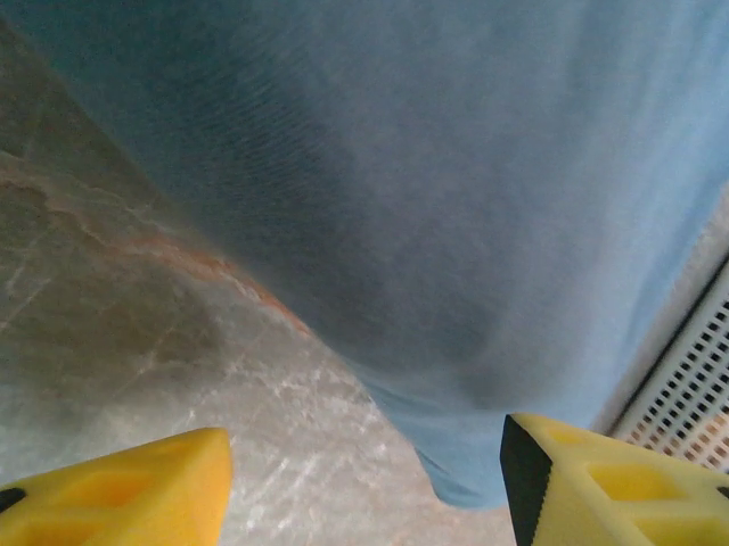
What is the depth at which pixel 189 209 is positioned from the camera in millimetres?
84

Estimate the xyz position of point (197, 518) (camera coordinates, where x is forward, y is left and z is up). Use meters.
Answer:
(0.078, 0.028, -0.043)

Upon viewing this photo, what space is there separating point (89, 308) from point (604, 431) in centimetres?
48.0

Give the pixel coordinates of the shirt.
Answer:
(433, 171)

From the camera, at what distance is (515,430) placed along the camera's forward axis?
0.086m

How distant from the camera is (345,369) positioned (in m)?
0.139

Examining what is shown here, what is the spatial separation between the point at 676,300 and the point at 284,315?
0.353 metres

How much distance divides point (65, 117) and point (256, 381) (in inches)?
2.96

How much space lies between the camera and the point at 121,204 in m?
0.077

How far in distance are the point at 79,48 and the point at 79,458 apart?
0.275ft

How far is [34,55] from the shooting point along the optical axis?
0.202 ft

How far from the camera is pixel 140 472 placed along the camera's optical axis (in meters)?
0.072

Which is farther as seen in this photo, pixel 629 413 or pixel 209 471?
pixel 629 413

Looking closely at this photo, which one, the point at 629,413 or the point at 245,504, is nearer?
the point at 245,504

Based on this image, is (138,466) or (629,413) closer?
(138,466)

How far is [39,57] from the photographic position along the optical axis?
62mm

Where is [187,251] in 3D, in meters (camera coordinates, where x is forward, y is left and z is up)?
(0.089, 0.034, 0.004)

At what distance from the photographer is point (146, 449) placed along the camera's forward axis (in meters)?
0.079
